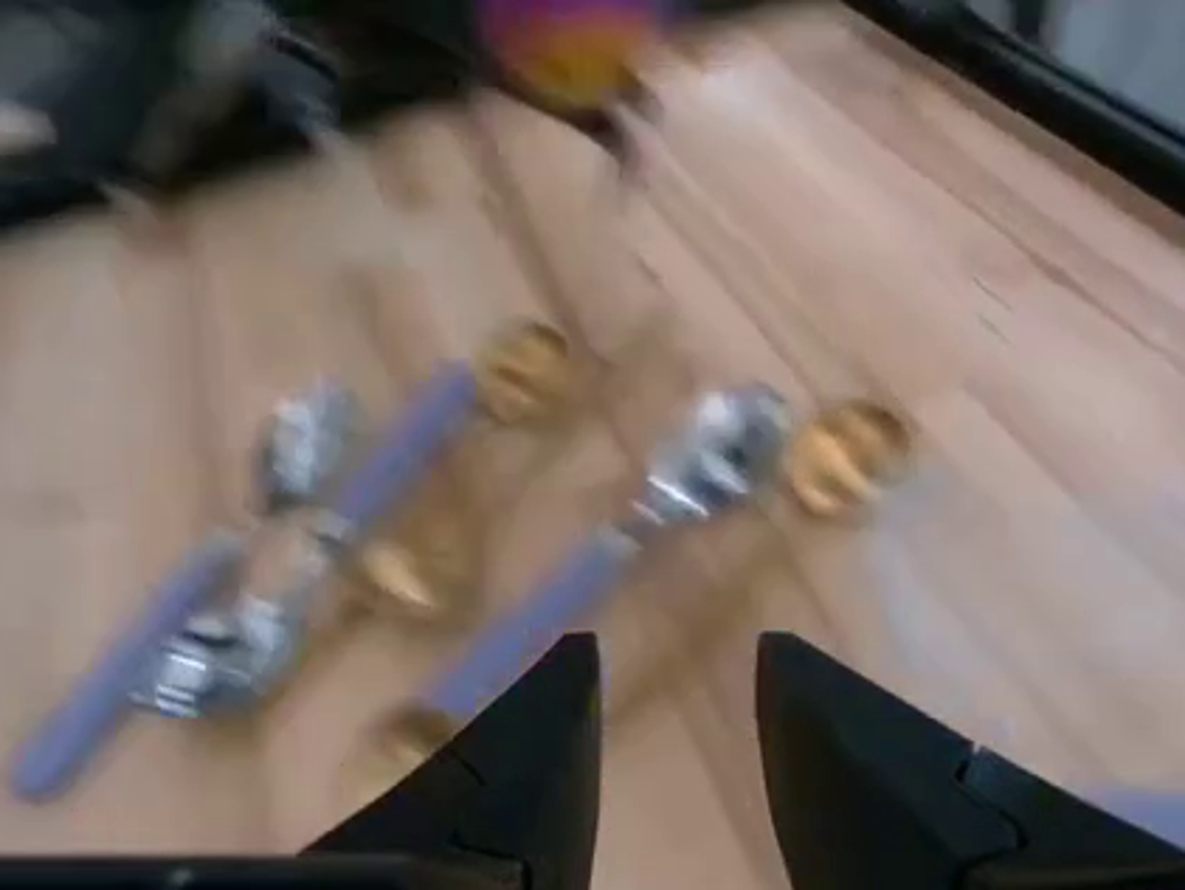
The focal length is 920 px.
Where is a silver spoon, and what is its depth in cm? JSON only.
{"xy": [313, 423], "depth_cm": 32.5}
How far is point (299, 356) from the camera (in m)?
0.38
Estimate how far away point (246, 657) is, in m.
0.27
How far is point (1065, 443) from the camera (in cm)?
29.5
